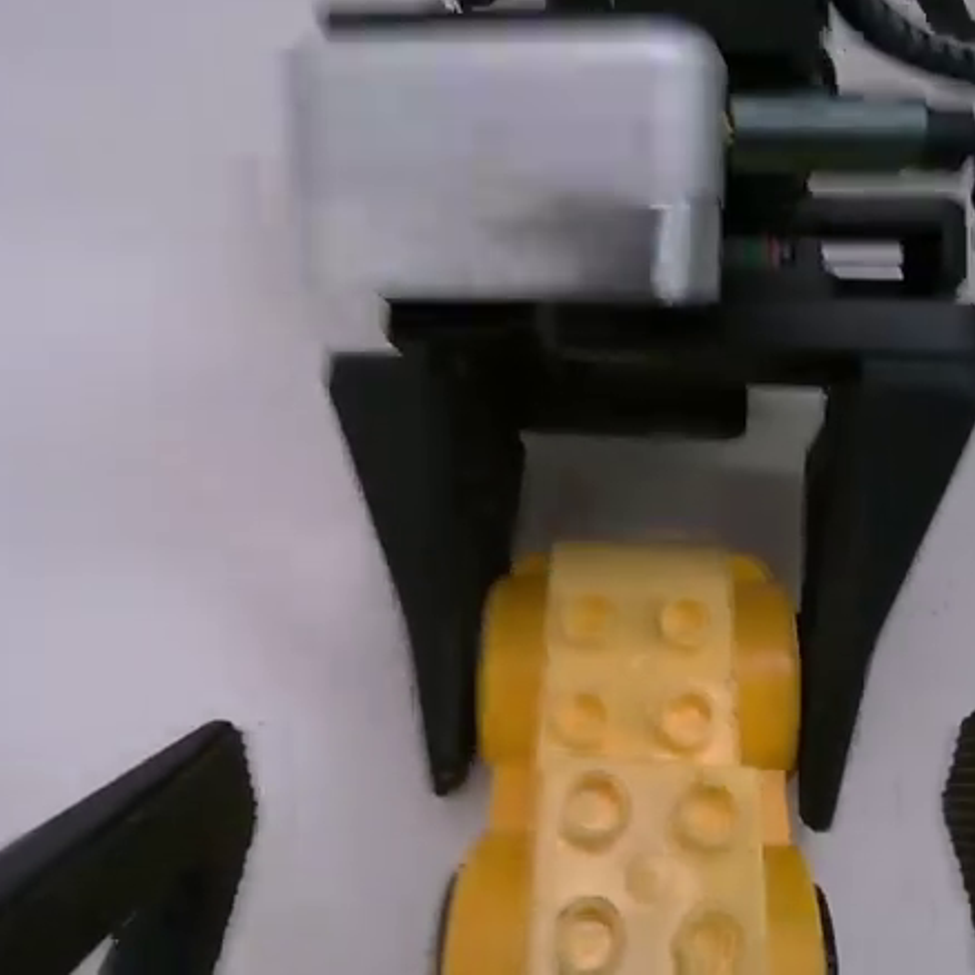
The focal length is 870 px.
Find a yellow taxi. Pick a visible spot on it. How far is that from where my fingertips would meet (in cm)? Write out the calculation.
Where the fingertips would meet: at (602, 764), depth ≈ 9.5 cm
Yellow taxi: at (646, 653), depth ≈ 13.9 cm
Ahead = object depth - fingertip depth = 13.9 - 9.5 = 4.4 cm
Right of the fingertips ≈ 0.7 cm
Down from the fingertips ≈ -0.2 cm
Straight-line distance = sqrt(ahead^2 + right^2 + down^2) = sqrt(4.4^2 + 0.7^2 + (-0.2)^2) = 4.5 cm
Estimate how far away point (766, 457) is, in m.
0.207
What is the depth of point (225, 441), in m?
0.211
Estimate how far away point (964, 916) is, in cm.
15.2
